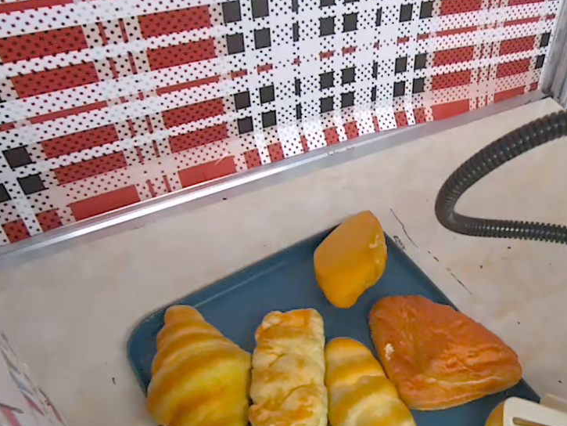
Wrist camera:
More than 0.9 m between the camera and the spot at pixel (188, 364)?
No
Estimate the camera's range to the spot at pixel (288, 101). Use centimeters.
Roughly 69.3 cm
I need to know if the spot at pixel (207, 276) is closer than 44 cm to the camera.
No
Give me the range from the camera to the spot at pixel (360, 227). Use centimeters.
Roughly 52.6 cm
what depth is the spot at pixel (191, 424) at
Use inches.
Roughly 16.7 in
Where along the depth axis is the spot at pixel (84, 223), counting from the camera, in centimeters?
Roughly 65.3 cm
